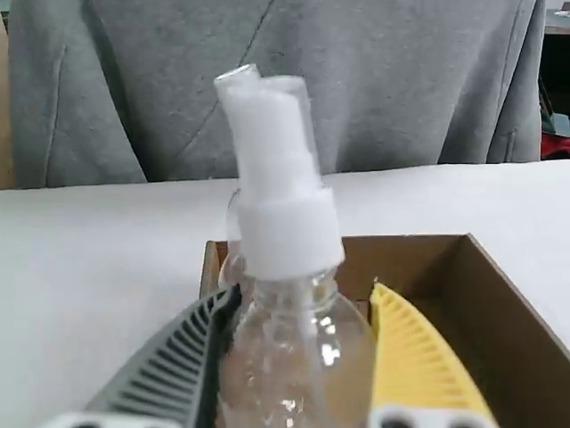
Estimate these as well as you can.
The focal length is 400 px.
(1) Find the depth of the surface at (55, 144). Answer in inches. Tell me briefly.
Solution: Around 15.6 in.
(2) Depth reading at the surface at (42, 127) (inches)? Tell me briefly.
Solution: About 15.3 in from the camera.
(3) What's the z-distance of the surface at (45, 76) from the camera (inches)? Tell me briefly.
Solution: Looks like 14.4 in.
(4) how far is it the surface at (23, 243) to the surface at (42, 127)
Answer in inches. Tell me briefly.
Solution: 5.3 in or so.
